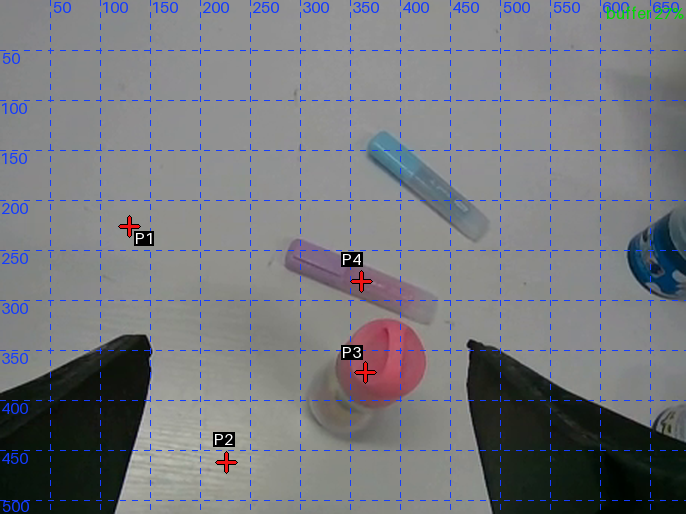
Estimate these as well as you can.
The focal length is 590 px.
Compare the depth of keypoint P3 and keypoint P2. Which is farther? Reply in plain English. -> Keypoint P2 is the more distant one.
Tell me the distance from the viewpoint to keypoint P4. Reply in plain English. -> About 0.433 metres from the camera.
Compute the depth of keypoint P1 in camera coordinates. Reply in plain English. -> 0.428 metres from the camera.
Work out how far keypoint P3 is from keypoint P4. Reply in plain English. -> Just about 0.149 metres.
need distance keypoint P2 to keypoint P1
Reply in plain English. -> They're about 0.184 metres apart.
